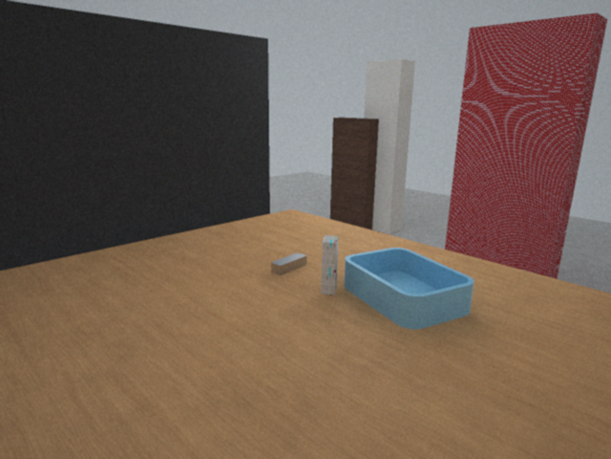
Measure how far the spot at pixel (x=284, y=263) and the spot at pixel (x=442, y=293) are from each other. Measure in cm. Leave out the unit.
32.4
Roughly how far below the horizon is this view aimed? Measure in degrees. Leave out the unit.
16
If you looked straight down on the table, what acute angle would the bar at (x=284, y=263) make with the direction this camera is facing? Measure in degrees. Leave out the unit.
41
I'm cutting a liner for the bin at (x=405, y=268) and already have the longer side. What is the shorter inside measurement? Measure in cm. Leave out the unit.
13.1
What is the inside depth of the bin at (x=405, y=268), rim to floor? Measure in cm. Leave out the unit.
4.7
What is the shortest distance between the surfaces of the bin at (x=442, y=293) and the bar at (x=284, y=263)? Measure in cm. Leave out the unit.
11.8
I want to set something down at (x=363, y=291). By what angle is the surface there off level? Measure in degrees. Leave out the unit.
90
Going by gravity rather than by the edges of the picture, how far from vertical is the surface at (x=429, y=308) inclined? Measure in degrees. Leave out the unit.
0
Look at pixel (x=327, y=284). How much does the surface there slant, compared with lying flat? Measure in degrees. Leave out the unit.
90
